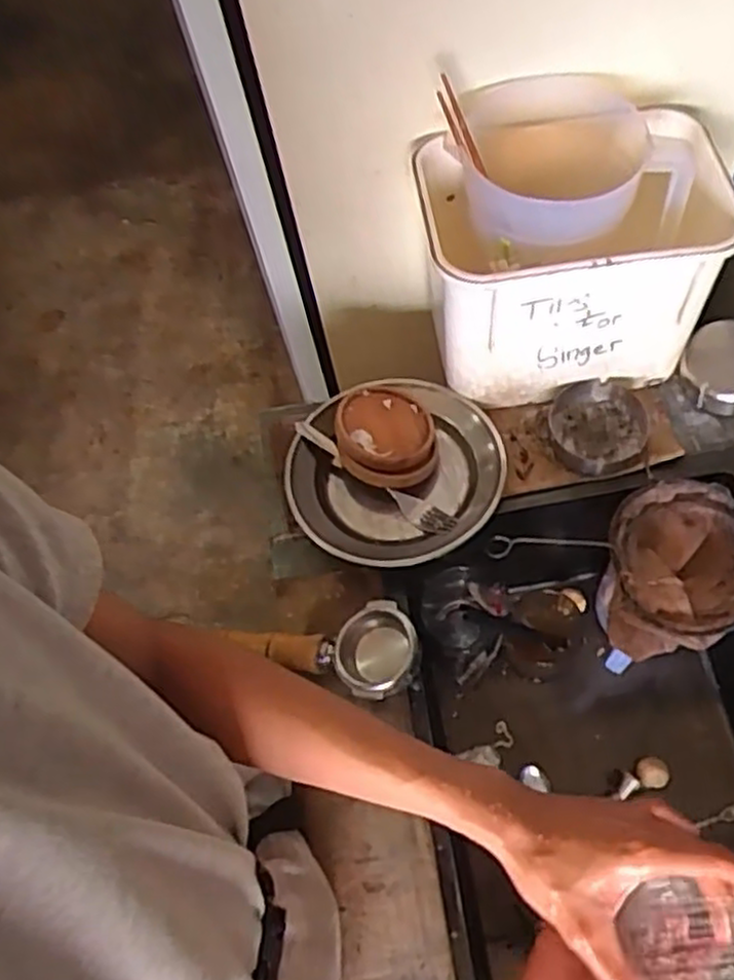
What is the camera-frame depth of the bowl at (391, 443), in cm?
76.1
